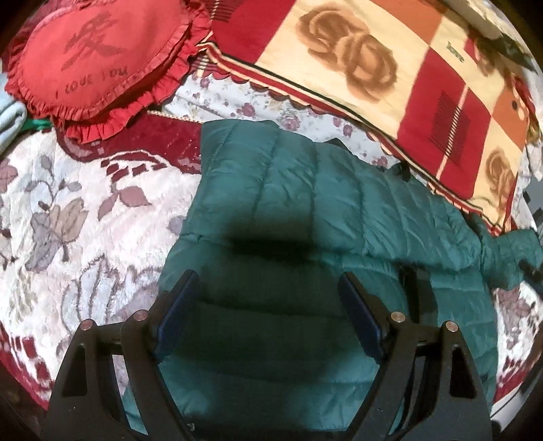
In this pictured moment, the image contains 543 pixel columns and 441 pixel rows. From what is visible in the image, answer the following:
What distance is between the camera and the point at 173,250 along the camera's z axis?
0.489 ft

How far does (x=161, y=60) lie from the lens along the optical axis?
240 mm

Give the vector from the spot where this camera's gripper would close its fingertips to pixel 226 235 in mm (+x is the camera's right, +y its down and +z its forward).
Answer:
(-32, -25, 25)

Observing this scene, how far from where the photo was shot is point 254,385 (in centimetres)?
10.2

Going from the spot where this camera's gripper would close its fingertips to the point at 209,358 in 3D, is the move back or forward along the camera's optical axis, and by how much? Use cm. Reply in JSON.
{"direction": "back", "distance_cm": 2.3}

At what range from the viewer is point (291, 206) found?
16.9cm

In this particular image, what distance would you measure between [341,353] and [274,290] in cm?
6.7

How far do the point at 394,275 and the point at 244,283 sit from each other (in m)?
0.138

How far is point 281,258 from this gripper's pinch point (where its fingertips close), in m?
0.029

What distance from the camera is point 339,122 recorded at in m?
0.315

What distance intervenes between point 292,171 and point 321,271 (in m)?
0.095

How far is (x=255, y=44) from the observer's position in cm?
25.8

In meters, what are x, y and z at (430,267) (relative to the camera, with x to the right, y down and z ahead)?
(0.177, 0.049, 0.175)

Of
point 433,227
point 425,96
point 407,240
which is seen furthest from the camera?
point 425,96

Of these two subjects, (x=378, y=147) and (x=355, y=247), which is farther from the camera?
(x=378, y=147)

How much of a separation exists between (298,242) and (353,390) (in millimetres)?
122

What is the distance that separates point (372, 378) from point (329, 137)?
0.342 meters

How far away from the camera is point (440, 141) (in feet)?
0.985

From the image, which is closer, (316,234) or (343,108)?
(316,234)

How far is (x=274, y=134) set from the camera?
8.88 inches

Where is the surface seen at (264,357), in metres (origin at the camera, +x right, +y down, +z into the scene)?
(-0.003, 0.085, 0.114)

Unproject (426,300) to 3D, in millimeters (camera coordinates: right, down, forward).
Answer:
(155, 77, 153)

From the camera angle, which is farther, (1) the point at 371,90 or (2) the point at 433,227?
(1) the point at 371,90

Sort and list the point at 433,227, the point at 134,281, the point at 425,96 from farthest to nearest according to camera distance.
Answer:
the point at 425,96 > the point at 433,227 > the point at 134,281

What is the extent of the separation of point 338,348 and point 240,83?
37.7cm

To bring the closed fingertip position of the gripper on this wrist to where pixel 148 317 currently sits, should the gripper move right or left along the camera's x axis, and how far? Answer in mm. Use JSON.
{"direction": "left", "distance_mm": 48}

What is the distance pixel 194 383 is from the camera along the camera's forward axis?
3.74 inches
